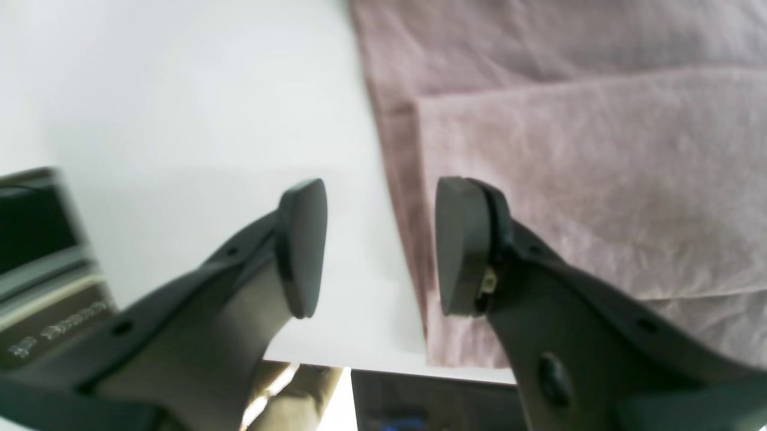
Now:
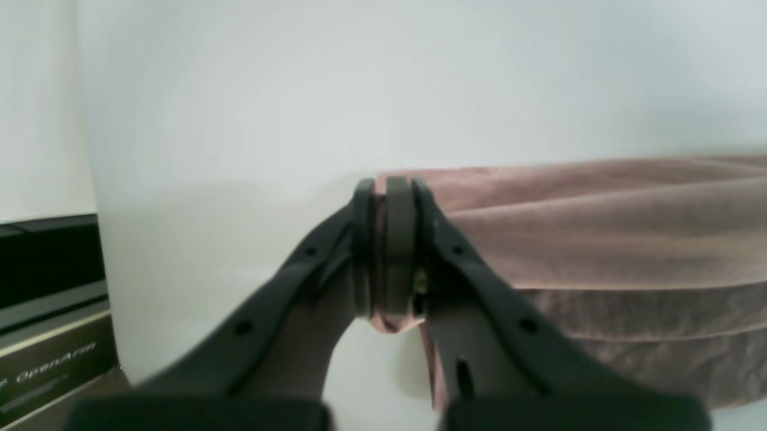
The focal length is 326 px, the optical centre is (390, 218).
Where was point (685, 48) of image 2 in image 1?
out of view
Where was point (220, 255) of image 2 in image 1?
[184, 202]
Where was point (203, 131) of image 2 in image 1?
[140, 66]
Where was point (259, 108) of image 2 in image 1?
[193, 32]
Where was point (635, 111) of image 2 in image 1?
out of view
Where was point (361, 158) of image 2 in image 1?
[311, 81]
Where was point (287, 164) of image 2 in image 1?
[233, 96]
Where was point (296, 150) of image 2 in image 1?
[241, 78]
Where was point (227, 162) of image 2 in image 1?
[172, 100]
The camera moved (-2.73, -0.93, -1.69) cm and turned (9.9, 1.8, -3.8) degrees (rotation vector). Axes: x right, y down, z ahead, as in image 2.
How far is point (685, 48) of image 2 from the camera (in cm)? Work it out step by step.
Same point in image 1: out of view, so can't triangulate
Depth: about 15.4 cm
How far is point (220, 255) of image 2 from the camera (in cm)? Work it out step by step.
Same point in image 1: (184, 202)
Lens distortion: small
Corrected for the turn = (184, 202) rotated by (-9.9, -1.8, 3.8) degrees = (168, 244)
Shift in x = 168 - 220 = -52 px
Pixels from centre = 168 - 390 = -222 px
Depth = (focal length * move right - pixels from centre * move ahead) / shift = (326 * (-2.73) - (-222) * (-1.69)) / (-52) = (-889.98 - 375.18) / (-52) = -1265.16 / (-52) = 24.3 cm
